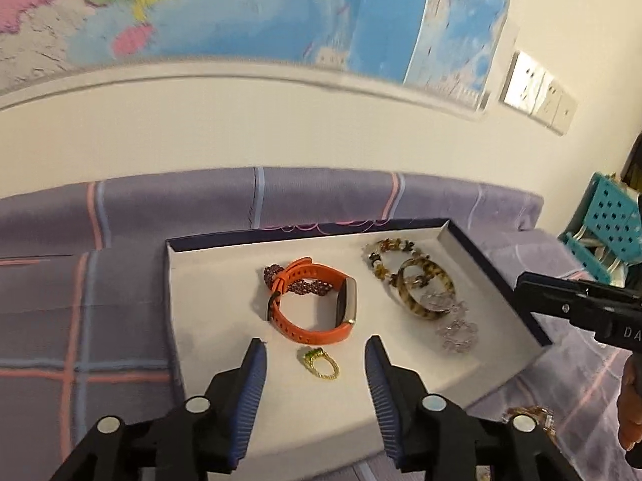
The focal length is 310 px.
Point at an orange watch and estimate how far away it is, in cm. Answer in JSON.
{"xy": [300, 270], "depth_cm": 23.9}
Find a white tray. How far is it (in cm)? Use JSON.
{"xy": [313, 426], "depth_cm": 16.9}
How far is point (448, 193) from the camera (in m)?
0.396
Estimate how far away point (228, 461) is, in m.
0.063
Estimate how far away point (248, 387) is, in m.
0.089
